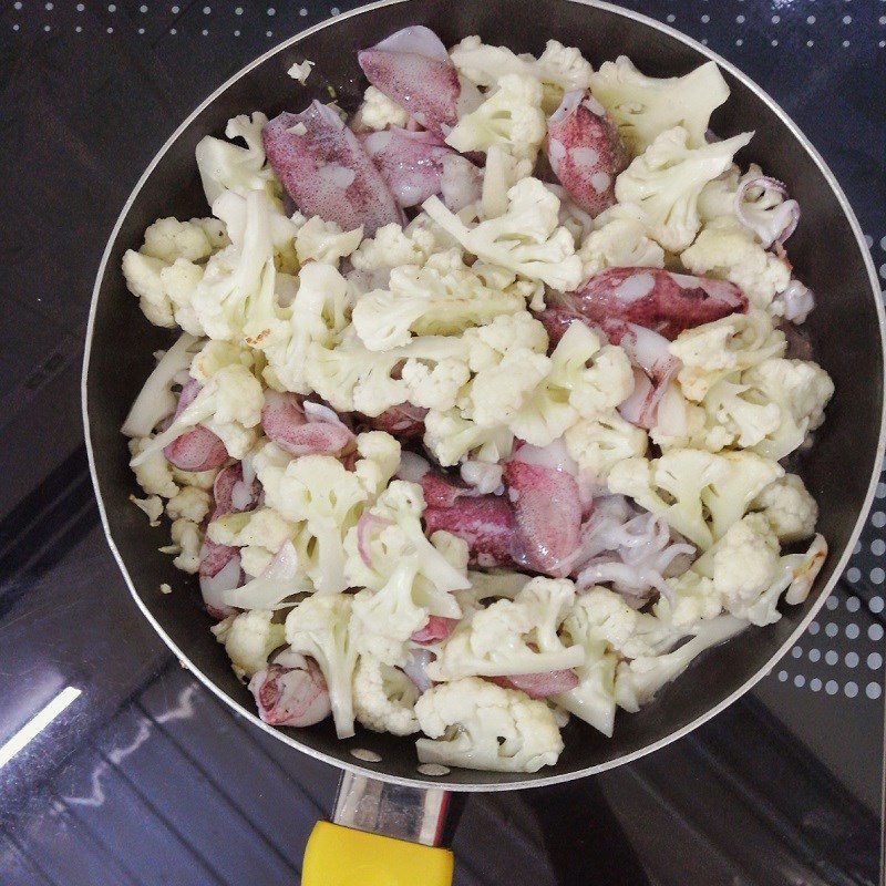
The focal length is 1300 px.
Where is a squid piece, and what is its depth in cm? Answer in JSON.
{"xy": [657, 299], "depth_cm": 44.0}
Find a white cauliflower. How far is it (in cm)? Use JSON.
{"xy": [430, 304], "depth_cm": 43.0}
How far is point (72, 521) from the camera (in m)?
0.54
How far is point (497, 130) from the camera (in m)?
0.47
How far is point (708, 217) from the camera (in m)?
0.47
